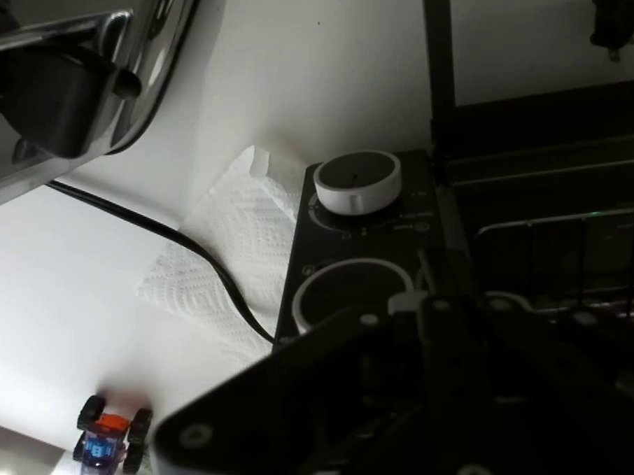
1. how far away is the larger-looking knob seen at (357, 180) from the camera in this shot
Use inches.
9.3 inches.
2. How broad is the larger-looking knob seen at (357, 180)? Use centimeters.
4.0 centimeters.
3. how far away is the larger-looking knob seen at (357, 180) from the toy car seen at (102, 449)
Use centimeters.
31.4 centimeters.
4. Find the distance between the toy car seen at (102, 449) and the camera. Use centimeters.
39.3 centimeters.
